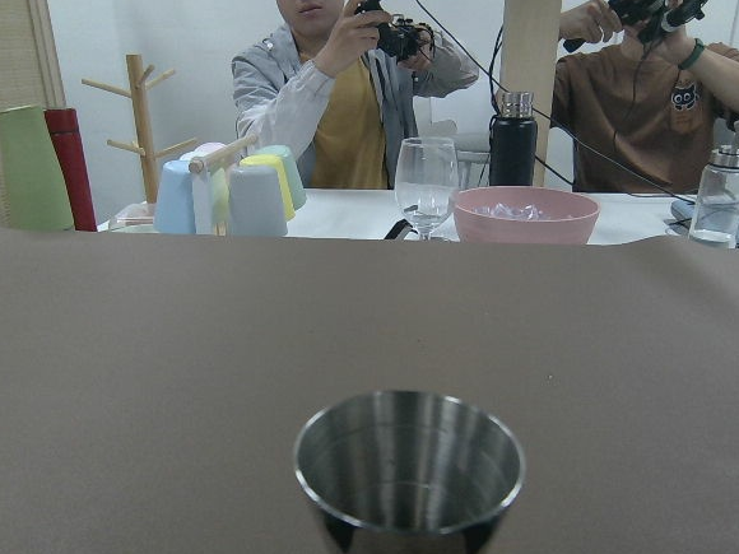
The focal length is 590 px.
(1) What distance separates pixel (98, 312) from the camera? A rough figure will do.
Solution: Looks like 46 centimeters.
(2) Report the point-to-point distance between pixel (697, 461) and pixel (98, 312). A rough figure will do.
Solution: About 42 centimeters, straight-line.
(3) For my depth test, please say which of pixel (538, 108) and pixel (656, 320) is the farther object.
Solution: Pixel (538, 108).
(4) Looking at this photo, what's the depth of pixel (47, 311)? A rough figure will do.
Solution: Maybe 47 centimeters.
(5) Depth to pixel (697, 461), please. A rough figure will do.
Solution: Depth: 30 centimeters.
